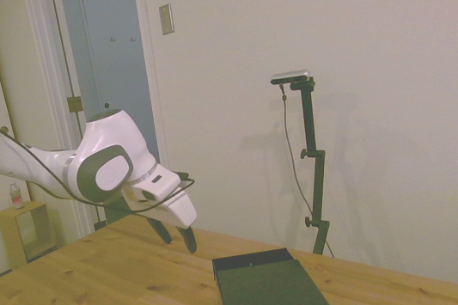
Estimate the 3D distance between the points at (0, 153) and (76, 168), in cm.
12.4
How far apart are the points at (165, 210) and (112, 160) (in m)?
0.161
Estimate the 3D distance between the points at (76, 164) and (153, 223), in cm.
27.3
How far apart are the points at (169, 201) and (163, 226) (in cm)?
17.6
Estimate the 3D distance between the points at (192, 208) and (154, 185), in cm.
8.8
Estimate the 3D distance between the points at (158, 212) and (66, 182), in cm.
20.1
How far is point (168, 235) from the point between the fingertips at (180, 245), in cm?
4.2
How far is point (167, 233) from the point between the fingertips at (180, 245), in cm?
4.5
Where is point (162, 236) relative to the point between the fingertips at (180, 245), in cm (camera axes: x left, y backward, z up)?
4.2, -1.4, 1.7
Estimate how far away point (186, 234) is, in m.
0.709
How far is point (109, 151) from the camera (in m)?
0.580
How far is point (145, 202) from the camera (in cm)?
68.4
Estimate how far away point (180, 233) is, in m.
0.709
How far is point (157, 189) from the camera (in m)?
0.628
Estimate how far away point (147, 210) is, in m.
0.733
